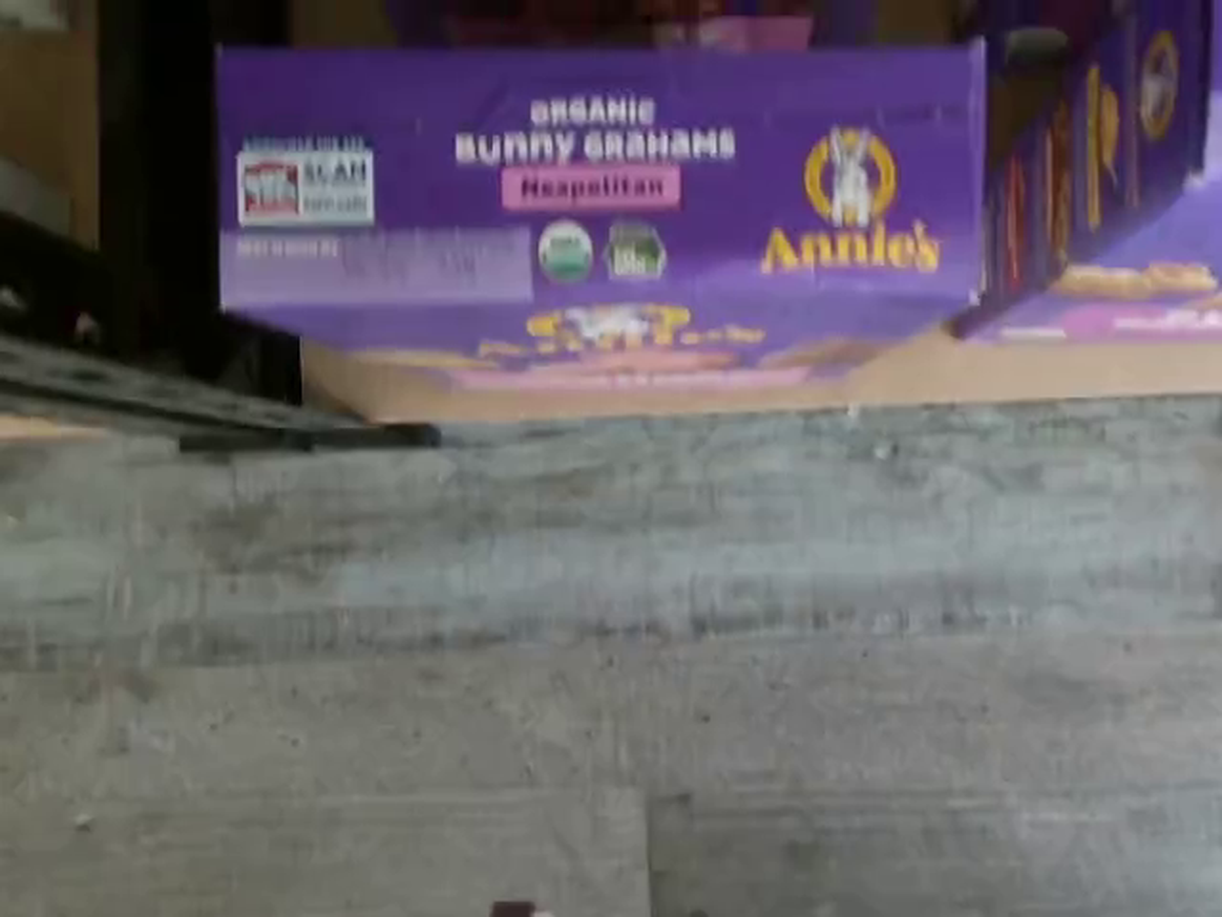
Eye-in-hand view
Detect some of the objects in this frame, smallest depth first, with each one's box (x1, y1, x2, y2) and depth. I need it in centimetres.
purple cracker box: [218, 44, 985, 390], 20.2 cm
purple cracker box: [960, 0, 1222, 342], 25.0 cm
black metal rack: [0, 0, 435, 449], 31.1 cm
brown cardboard tray: [302, 332, 1222, 424], 40.0 cm

